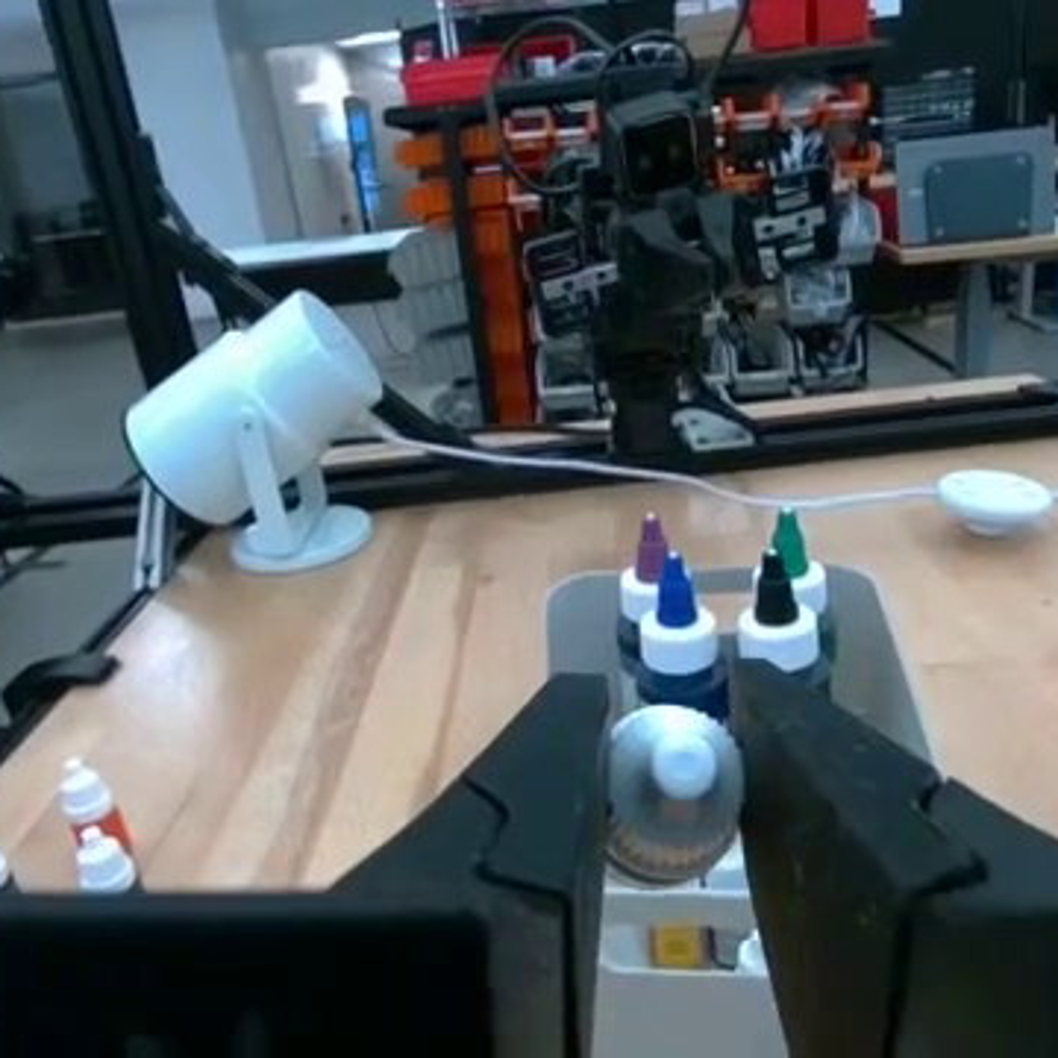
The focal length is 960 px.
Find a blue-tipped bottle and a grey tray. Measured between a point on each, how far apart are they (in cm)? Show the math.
Blue-tipped bottle: pixel (683, 671), depth ≈ 32.7 cm
Grey tray: pixel (874, 689), depth ≈ 36.3 cm
Gap in the image plane ≈ 7.8 cm
Depth gap = 36.3 − 32.7 = 3.6 cm
Distance = √(gap in the image plane² + depth gap²) = √(7.8² + 3.6²) = 8.6 cm
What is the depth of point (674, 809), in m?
0.094
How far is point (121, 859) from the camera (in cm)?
34.7
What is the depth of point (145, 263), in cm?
69.1
